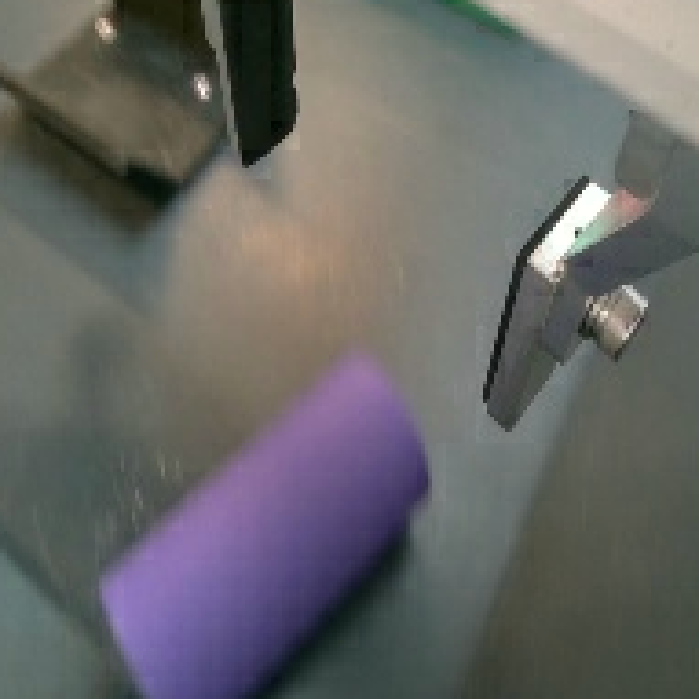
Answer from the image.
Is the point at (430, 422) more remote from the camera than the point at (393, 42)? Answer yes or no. no
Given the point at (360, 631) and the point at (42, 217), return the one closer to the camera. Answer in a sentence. That's the point at (360, 631).
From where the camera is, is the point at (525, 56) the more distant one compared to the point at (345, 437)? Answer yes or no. yes
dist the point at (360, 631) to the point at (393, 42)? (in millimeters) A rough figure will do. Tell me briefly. 271 mm or so.
